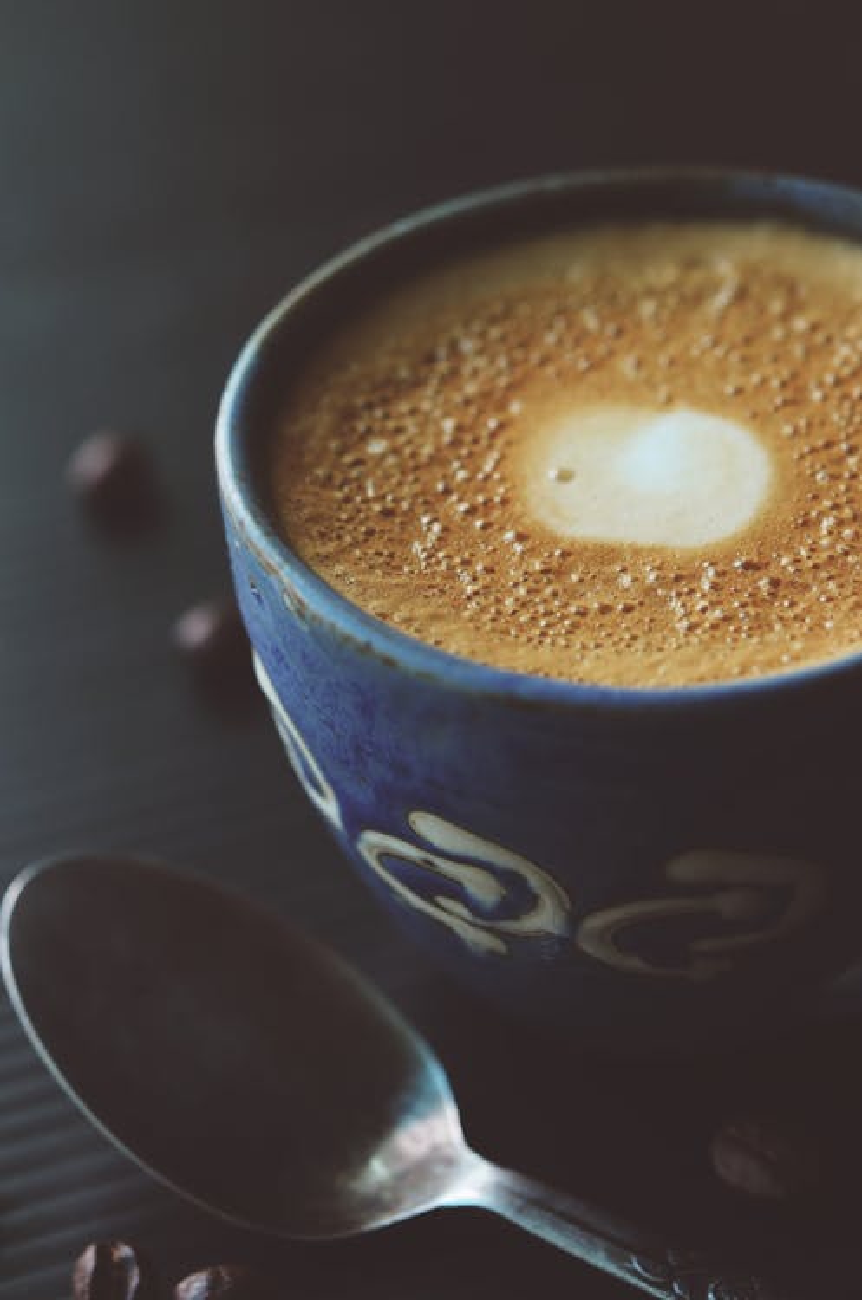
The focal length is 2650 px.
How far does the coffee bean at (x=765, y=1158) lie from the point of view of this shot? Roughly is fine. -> around 25 cm
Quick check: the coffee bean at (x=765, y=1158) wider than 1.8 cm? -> no
